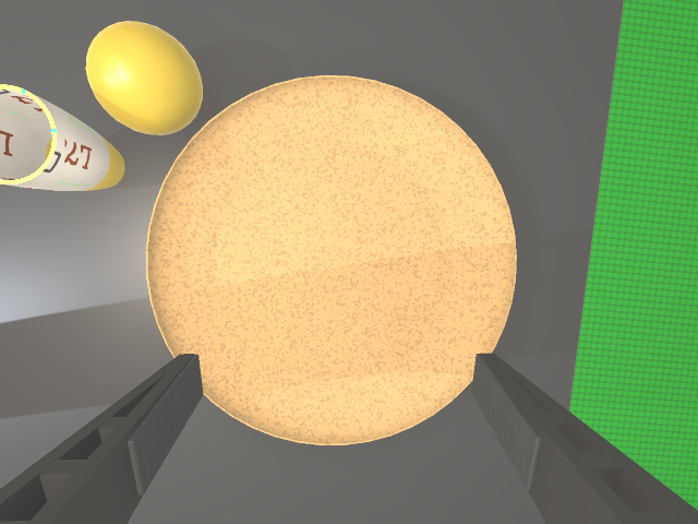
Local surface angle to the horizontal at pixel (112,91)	36°
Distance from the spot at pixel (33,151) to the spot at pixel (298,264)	6.4 inches
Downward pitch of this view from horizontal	86°
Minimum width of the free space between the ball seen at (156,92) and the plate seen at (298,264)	0.3 inches
